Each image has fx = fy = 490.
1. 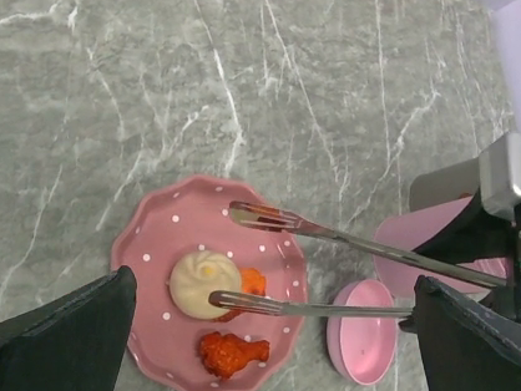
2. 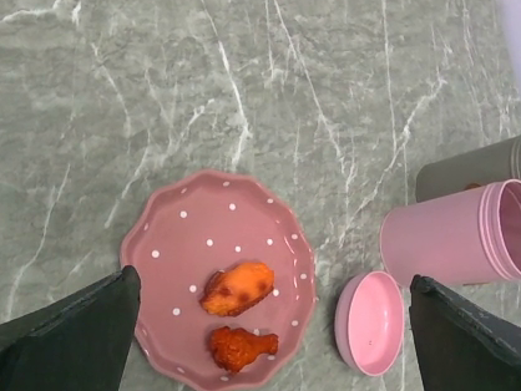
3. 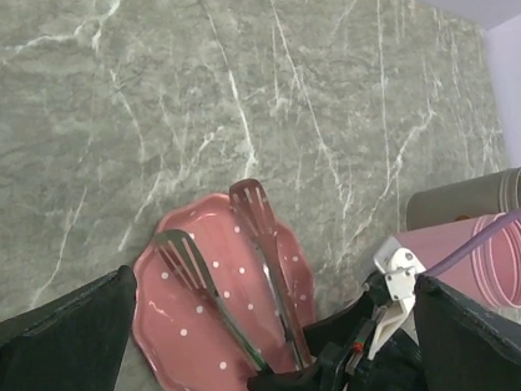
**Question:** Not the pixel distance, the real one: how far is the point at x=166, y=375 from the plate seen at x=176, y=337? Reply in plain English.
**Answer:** Straight line: 3.3 centimeters.

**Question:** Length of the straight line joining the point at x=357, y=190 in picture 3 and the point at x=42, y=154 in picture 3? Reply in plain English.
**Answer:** Roughly 36.8 centimeters.

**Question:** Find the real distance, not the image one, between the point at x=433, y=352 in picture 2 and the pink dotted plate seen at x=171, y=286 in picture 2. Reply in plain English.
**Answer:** Estimated: 32.0 centimeters.

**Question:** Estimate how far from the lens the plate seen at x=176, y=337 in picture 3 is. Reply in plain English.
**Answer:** About 41.4 centimeters from the camera.

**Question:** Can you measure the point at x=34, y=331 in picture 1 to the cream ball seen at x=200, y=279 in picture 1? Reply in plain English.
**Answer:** Best guess: 29.2 centimeters.

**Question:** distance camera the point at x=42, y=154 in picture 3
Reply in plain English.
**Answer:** The point at x=42, y=154 in picture 3 sits about 39.2 centimeters away.

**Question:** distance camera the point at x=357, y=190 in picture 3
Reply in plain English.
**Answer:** 61.5 centimeters.

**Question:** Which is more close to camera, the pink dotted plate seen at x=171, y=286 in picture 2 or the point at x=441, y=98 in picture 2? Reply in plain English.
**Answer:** The pink dotted plate seen at x=171, y=286 in picture 2 is nearer the lens.

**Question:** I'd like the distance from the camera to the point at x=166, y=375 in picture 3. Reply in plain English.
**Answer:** The camera is 39.7 centimeters from the point at x=166, y=375 in picture 3.

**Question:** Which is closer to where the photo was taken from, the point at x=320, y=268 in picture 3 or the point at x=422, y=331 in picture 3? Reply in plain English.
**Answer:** The point at x=422, y=331 in picture 3 sits closer.

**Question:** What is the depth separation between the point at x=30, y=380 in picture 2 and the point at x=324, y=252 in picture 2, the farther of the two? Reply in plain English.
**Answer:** 44.0 centimeters more distance.

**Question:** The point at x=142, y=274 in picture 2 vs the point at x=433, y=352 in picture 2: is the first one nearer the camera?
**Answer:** nope

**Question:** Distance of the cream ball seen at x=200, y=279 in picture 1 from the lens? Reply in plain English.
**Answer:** The cream ball seen at x=200, y=279 in picture 1 sits about 38.8 centimeters away.

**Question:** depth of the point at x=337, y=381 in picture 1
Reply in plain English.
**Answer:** The point at x=337, y=381 in picture 1 sits about 50.5 centimeters away.

